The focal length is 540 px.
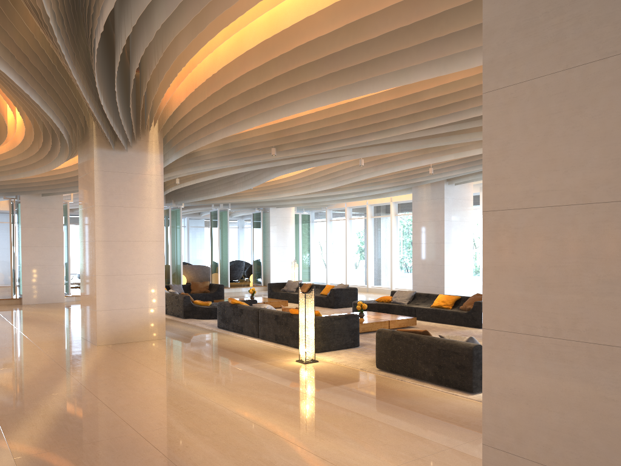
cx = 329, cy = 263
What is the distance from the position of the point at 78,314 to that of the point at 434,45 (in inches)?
492

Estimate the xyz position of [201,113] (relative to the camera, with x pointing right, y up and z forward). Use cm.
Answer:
(-196, 231, 826)

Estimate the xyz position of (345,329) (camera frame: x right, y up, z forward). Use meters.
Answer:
(0.27, -1.10, 9.00)

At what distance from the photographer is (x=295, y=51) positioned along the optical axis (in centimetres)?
611

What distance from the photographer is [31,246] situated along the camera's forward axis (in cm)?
1742

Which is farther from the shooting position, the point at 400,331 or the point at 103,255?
the point at 103,255

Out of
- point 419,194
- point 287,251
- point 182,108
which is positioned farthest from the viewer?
point 287,251

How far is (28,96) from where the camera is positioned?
21.9 feet

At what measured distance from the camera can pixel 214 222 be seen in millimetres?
22009

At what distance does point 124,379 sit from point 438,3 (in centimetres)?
577

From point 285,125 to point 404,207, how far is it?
36.6 feet

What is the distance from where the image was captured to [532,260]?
2.64m

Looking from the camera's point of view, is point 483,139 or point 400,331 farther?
point 400,331

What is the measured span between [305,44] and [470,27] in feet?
6.01

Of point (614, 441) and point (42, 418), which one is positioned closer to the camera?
point (614, 441)

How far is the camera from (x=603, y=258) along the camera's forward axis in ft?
7.74

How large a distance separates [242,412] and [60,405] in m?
2.05

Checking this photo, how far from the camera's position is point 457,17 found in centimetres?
489

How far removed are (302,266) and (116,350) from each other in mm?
15436

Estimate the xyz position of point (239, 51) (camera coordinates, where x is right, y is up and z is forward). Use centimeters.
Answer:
(-103, 244, 618)

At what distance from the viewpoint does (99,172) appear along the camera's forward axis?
31.5 ft

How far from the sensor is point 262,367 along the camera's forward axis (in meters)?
7.75

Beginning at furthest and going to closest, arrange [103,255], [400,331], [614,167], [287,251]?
[287,251]
[103,255]
[400,331]
[614,167]
